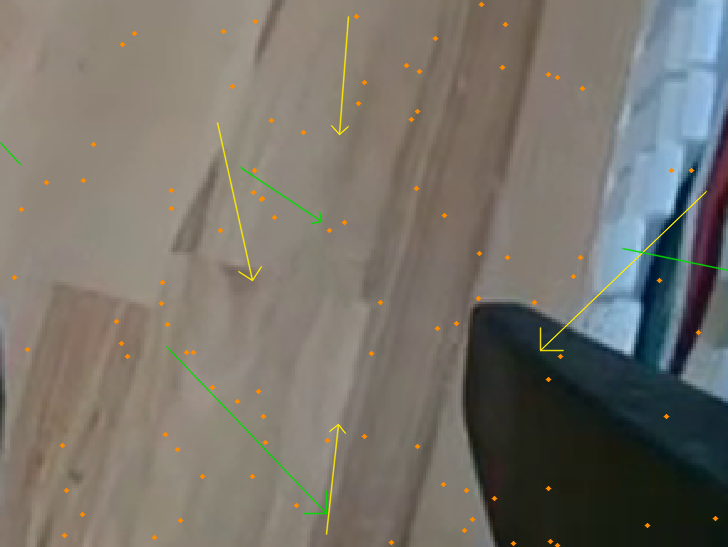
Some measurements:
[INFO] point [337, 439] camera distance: 10.0 inches
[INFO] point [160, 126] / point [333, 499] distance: 3.5 inches
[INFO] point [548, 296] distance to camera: 10.2 inches
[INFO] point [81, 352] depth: 10.1 inches
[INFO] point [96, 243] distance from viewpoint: 10.4 inches
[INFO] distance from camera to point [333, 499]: 9.8 inches
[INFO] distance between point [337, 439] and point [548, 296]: 2.0 inches
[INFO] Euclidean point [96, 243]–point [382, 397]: 2.7 inches
